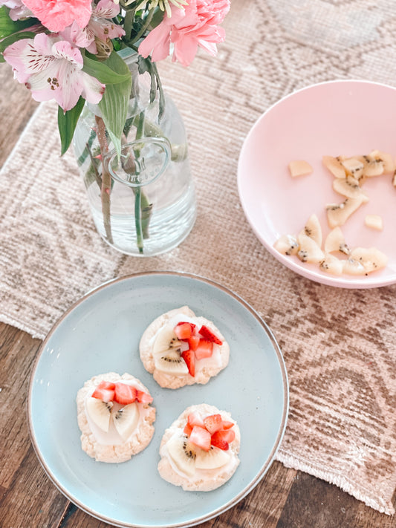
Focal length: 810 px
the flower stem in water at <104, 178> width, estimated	0.6 cm
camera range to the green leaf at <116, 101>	51.0 cm
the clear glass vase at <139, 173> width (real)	8.4 cm
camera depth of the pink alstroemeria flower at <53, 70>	48.8 cm
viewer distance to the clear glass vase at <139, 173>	61.9 cm
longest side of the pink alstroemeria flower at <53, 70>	6.3 cm
